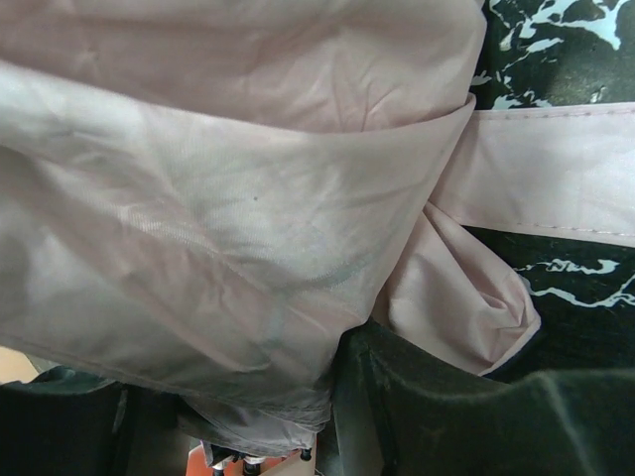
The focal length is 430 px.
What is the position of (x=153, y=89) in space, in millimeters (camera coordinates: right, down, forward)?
(-34, -31, 86)

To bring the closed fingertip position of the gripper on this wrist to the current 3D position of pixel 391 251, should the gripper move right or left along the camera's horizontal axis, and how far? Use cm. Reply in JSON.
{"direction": "right", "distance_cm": 3.6}

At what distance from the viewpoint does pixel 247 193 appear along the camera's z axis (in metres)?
0.088

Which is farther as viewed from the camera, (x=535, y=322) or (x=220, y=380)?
(x=535, y=322)

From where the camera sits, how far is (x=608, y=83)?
96 millimetres

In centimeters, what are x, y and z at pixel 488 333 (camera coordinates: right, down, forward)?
(4.4, 2.5, 11.6)

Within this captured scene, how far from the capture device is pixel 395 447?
66 millimetres

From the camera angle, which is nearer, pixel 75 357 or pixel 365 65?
pixel 75 357

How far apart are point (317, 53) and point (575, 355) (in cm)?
9.5

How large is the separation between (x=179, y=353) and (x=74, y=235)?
0.103ft

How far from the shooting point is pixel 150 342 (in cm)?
8.4

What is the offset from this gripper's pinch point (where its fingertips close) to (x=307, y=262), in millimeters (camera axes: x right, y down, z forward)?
(16, -14, -53)

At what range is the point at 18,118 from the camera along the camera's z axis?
0.068 m

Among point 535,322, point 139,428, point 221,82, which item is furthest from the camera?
point 535,322

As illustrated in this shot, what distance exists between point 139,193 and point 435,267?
0.074 meters

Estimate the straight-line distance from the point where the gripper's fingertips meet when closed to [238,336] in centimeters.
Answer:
5.7

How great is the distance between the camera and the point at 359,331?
10.2cm

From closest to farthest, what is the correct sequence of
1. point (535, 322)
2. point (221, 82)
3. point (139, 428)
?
1. point (139, 428)
2. point (221, 82)
3. point (535, 322)

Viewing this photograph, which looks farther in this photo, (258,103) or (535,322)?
(535,322)

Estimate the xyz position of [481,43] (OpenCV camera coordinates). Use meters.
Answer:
(0.039, -0.046, 0.106)

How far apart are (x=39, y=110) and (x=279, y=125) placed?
4.7cm

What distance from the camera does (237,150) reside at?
8.6 centimetres

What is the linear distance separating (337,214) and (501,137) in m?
0.048

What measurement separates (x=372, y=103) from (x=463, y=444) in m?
0.073

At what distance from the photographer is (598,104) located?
0.098 metres

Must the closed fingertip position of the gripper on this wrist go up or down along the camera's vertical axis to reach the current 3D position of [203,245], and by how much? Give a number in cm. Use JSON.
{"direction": "up", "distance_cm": 1.7}

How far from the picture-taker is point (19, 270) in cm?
7.1
